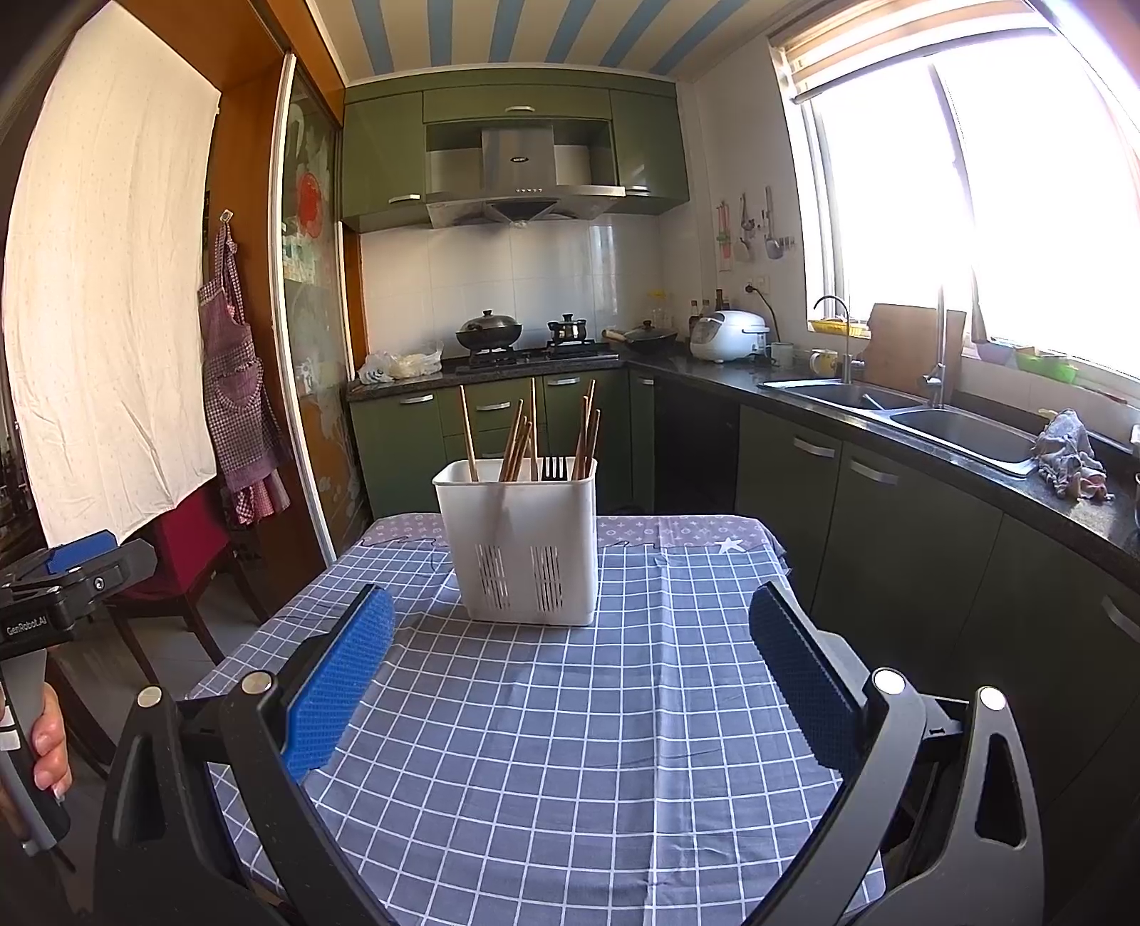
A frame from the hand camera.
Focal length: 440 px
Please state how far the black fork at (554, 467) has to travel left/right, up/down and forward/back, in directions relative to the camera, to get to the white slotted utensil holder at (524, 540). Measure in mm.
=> 25 mm to the left / 64 mm down / 36 mm back.
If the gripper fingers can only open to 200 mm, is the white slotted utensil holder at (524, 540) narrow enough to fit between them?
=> Yep.
